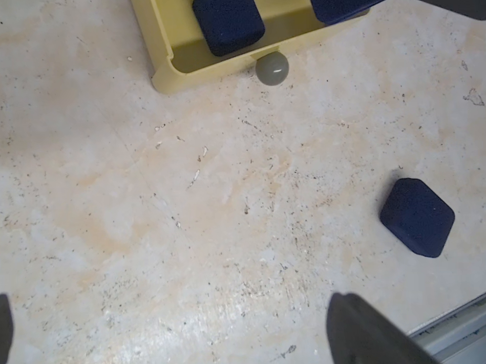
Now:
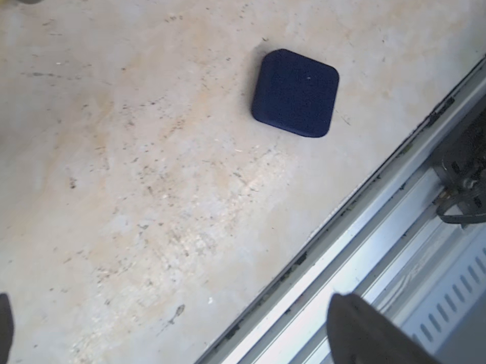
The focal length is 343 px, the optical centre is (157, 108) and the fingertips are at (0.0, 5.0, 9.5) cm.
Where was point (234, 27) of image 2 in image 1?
[381, 149]
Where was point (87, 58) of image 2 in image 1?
[281, 126]
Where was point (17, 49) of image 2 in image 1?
[240, 100]
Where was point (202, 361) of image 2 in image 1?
out of view
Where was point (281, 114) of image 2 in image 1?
[410, 227]
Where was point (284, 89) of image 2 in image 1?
[416, 208]
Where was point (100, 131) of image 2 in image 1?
[275, 181]
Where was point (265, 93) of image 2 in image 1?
[401, 206]
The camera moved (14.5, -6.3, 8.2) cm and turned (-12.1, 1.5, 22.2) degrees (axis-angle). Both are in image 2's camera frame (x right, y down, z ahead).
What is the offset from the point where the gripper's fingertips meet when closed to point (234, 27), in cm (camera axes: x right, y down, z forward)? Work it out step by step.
Match in image 1: (381, 149)
Lens distortion: small
Without the rotation = (381, 149) rotated by (12.1, -1.5, -22.2) degrees = (359, -9)
Disparity in x = 359 − 234 = 125 px
Pixels from centre = 359 − 157 = 202 px
Depth = (focal length × move right − pixels from centre × move ahead) / disparity = (343 × 14.5 − 202 × 8.2) / 125 = (4973.5 − 1656.4) / 125 = 3317.1 / 125 = 26.5 cm
Right of the camera ≈ 5.9 cm
Down from the camera ≈ -5.9 cm
From the fingertips = (right, down, depth) − fingertips = (5.9, -5.9, 26.5) − (0.0, 5.0, 9.5) = (5.9, -10.9, 17.0) cm
Would closing now pinch that exact spot? no
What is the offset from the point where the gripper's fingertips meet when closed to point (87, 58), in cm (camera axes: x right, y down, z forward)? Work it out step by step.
Match in image 1: (281, 126)
Lens distortion: small
Without the rotation = (281, 126) rotated by (12.1, -1.5, -22.2) degrees = (258, 7)
Disparity in x = 258 − 87 = 171 px
Pixels from centre = 258 − 157 = 101 px
Depth = (focal length × move right − pixels from centre × move ahead) / disparity = (343 × 14.5 − 101 × 8.2) / 171 = (4973.5 − 828.2) / 171 = 4145.3 / 171 = 24.2 cm
Right of the camera ≈ -5.0 cm
Down from the camera ≈ -3.3 cm
From the fingertips = (right, down, depth) − fingertips = (-5.0, -3.3, 24.2) − (0.0, 5.0, 9.5) = (-5.0, -8.3, 14.7) cm
Would closing now pinch that exact spot? no
